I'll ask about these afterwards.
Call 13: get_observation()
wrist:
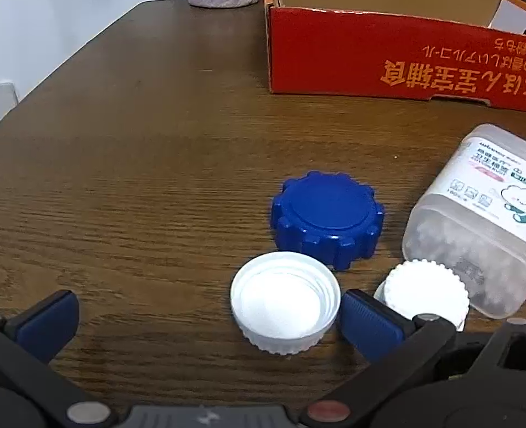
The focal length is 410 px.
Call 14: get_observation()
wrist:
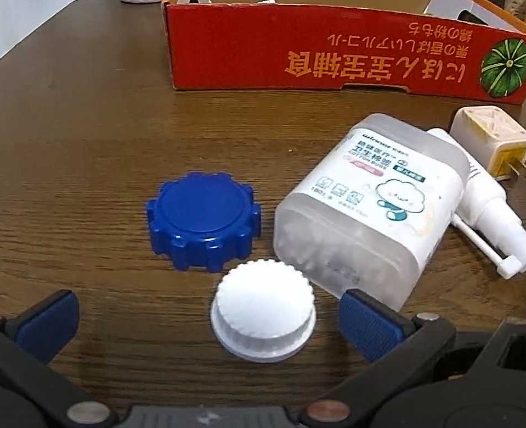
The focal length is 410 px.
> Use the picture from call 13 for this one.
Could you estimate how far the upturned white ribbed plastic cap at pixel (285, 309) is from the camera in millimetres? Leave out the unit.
145
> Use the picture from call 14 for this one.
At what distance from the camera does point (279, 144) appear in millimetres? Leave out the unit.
254
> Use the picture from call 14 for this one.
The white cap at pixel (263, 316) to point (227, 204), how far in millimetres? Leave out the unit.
59
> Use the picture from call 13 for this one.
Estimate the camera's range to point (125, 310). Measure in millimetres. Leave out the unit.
162
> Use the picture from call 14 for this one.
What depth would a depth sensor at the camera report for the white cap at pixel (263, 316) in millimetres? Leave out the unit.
146
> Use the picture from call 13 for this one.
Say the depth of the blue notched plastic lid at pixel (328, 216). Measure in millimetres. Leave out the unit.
179
